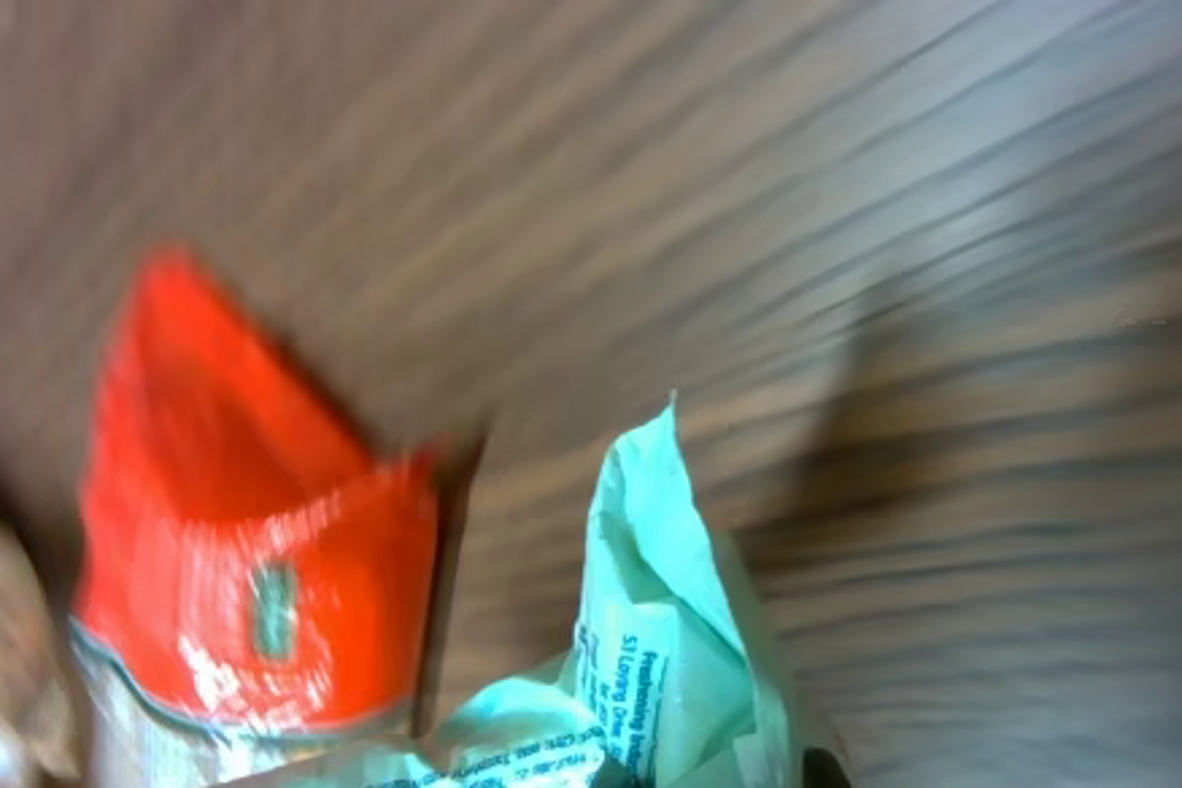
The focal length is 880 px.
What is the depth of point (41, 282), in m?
0.21
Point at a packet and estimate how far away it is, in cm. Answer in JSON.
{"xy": [252, 603], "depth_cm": 16.0}
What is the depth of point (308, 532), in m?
0.16
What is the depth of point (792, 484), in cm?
15.3
